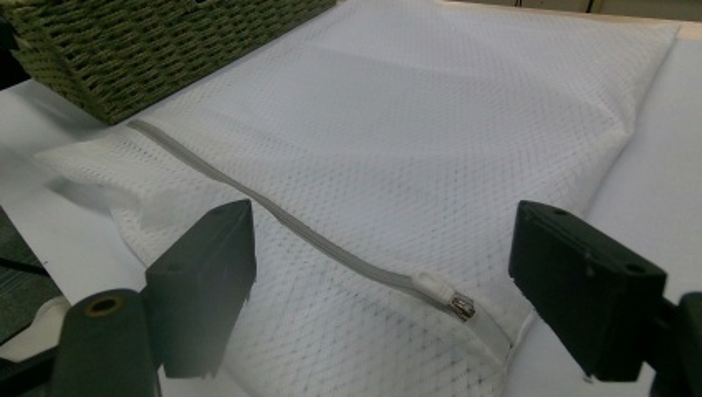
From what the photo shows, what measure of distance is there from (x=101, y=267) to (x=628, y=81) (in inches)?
16.66

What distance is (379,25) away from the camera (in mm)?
450

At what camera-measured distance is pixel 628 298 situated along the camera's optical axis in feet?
0.21

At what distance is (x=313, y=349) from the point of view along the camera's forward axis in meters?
0.18

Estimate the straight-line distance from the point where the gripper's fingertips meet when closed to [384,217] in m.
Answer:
0.12

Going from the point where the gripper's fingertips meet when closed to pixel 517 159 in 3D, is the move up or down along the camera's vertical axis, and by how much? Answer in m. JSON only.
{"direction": "up", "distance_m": 0.033}

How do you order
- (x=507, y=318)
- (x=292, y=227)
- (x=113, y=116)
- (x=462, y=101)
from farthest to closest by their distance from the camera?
(x=113, y=116) → (x=462, y=101) → (x=292, y=227) → (x=507, y=318)

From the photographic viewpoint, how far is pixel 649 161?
0.23 metres

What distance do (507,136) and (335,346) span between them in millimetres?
197

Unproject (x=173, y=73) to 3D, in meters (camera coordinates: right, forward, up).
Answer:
(-0.198, 0.400, 0.139)

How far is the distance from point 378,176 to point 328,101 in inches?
4.72

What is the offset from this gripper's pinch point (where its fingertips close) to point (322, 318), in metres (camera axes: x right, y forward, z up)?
(-0.024, 0.075, -0.056)

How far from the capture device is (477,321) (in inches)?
6.79

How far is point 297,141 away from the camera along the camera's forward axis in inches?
11.92

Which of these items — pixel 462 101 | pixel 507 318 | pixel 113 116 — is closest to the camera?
pixel 507 318

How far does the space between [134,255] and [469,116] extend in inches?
10.61

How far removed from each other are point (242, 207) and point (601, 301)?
8.2 cm

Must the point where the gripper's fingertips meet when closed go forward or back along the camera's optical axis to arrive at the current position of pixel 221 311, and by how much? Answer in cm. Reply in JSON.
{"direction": "back", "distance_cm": 3.7}

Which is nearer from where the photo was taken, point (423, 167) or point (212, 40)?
point (423, 167)

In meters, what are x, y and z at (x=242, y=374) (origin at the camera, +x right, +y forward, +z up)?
(-0.053, 0.174, -0.086)

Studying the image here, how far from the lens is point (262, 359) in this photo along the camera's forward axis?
177mm

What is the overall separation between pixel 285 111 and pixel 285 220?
0.14 meters

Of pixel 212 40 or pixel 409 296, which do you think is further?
pixel 212 40

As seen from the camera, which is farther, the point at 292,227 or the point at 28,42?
the point at 28,42

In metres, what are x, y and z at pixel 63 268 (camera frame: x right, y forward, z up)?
(-0.193, 0.241, -0.048)

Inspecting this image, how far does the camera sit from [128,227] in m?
0.26

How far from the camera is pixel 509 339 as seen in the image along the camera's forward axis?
168 millimetres
